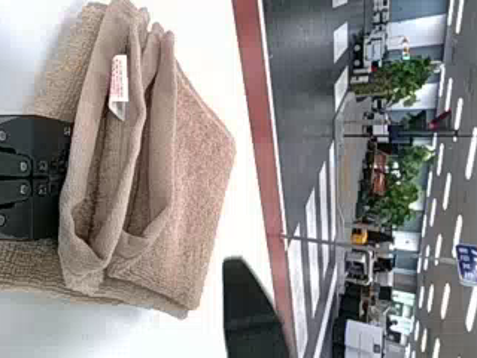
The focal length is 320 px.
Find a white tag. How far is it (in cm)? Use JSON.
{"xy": [119, 78], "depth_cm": 21.8}
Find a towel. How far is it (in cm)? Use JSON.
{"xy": [197, 187], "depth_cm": 31.6}
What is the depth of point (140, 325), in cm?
32.8
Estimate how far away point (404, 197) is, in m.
8.262
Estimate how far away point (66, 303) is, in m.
0.256
